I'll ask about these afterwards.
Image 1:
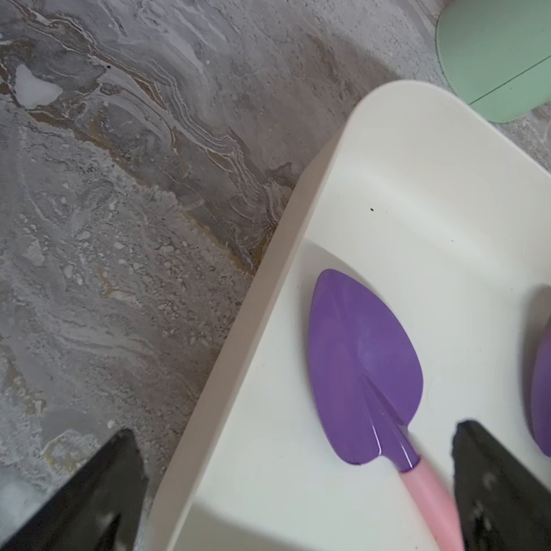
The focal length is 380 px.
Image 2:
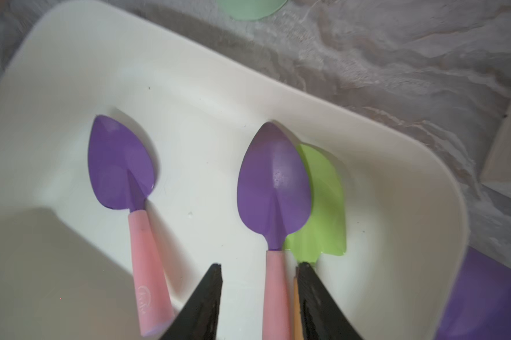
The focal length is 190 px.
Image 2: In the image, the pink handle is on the left.
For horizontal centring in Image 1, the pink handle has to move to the left.
